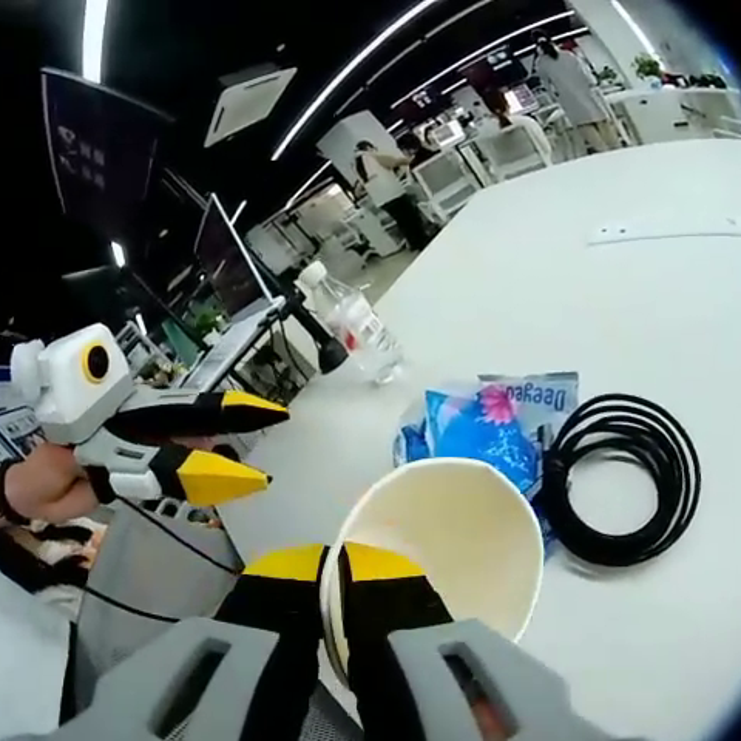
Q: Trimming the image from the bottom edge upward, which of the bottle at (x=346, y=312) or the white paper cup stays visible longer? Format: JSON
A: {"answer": "the bottle"}
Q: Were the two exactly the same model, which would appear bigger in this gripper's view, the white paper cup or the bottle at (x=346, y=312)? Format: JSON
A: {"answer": "the white paper cup"}
